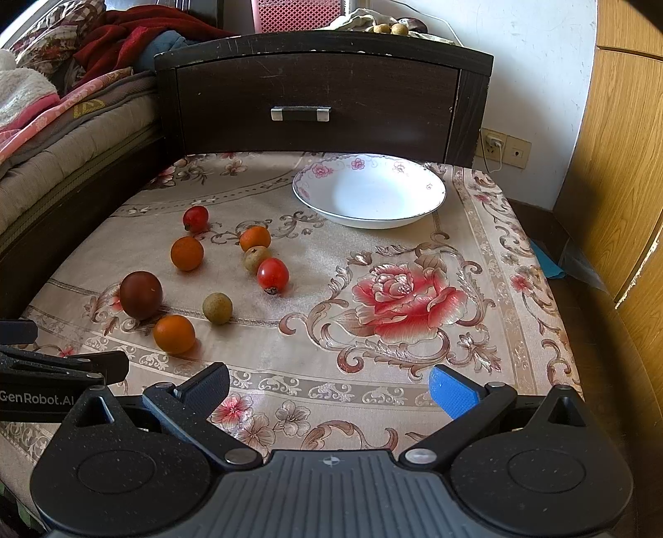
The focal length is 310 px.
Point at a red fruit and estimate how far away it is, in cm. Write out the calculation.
Pixel: (272, 271)
Edge pixels: (261, 263), (284, 287)
Size in pixels = sqrt((284 - 261)^2 + (287 - 263)^2) = 33 px
Physical size: about 3.0 cm
Distance = focal length * physical size / size in pixels = 310 * 3.0 / 33 = 28.2 cm
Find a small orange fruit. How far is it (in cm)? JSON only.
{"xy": [187, 253], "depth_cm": 27.9}
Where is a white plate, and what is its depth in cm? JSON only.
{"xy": [362, 189], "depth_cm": 39.5}
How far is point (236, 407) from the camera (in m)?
0.19
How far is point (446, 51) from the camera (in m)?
0.31
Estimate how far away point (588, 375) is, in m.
0.51
